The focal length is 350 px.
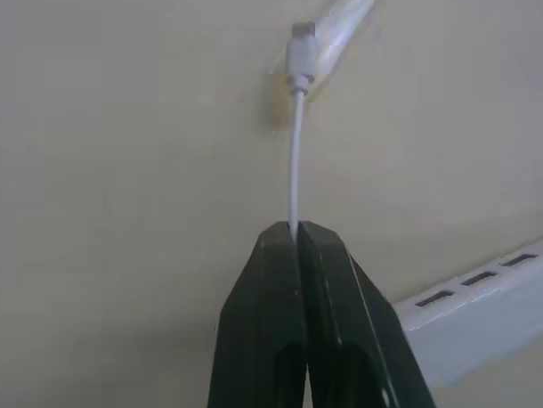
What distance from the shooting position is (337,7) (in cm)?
15.1

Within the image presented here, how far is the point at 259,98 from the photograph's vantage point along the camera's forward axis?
0.14 m

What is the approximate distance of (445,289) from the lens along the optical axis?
0.436 ft

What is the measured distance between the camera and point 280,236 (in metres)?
0.08

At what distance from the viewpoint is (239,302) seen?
2.61 inches

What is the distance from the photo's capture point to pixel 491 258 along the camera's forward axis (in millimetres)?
143

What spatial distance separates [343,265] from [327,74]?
0.10m

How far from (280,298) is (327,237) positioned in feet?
0.07

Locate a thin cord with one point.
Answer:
(297, 154)

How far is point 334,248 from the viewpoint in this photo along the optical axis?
0.07 metres

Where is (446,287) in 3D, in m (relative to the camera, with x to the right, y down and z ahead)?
(0.067, 0.032, 0.134)

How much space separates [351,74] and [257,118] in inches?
1.74

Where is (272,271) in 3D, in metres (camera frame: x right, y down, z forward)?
(0.000, 0.013, 0.069)

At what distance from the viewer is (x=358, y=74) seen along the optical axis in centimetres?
14.8
